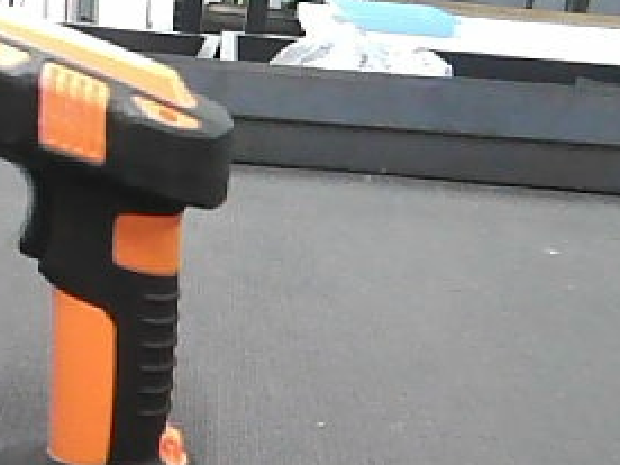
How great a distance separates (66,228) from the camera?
1.221 ft

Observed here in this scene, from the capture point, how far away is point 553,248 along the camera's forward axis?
0.819m

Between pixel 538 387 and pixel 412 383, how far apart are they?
6.5 centimetres

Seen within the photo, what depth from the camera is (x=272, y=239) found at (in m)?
0.770

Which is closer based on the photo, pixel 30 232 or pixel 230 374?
pixel 30 232

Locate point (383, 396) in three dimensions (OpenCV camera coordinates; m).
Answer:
(0.036, 0.082, 0.554)

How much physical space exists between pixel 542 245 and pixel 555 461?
332 mm

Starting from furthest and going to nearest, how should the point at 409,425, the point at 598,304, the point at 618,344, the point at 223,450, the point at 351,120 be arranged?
the point at 351,120 → the point at 598,304 → the point at 618,344 → the point at 409,425 → the point at 223,450

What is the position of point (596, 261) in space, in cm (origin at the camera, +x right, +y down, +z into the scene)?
(19.5, 2.2, 80.1)

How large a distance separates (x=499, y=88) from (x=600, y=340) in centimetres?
34.8

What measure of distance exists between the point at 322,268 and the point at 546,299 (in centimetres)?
14.0

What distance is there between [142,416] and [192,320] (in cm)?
23.0

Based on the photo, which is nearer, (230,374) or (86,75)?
(86,75)

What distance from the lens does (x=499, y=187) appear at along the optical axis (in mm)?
973

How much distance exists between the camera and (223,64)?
3.121 ft

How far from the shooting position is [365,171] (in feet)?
3.178

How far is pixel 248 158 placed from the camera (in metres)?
0.962

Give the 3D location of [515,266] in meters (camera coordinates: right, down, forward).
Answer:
(0.137, 0.024, 0.772)

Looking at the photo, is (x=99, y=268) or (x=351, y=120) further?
(x=351, y=120)

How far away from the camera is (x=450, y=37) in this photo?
2268 millimetres

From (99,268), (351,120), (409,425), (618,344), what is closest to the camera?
(99,268)

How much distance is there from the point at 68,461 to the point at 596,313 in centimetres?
39.7

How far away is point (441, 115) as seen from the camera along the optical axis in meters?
0.958
